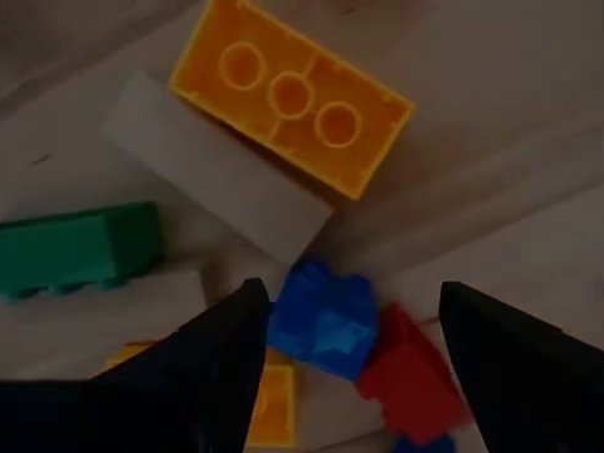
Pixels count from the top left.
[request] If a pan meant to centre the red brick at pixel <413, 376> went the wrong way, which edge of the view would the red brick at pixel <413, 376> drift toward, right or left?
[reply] Right.
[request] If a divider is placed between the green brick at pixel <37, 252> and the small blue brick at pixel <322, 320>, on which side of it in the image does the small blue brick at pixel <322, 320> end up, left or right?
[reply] Right.
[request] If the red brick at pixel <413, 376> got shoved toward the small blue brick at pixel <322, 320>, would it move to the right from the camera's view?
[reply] No.
